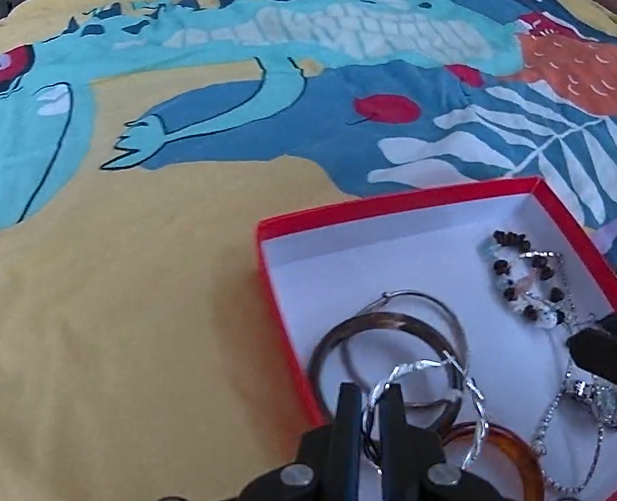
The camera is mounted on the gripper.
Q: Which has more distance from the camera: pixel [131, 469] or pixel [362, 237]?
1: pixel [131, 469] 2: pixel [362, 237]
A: 2
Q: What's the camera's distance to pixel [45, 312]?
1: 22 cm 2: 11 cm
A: 1
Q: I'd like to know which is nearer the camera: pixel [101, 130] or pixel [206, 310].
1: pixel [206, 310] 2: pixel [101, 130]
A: 1
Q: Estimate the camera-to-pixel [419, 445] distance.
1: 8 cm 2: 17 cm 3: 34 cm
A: 1
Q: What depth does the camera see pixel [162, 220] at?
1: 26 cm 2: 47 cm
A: 1
